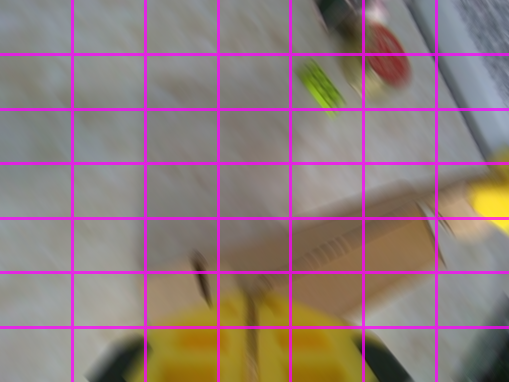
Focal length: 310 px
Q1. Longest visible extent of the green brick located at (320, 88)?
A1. about 6.2cm

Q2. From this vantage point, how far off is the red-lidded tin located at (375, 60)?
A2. about 41.0cm

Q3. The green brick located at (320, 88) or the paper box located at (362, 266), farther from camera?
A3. the green brick

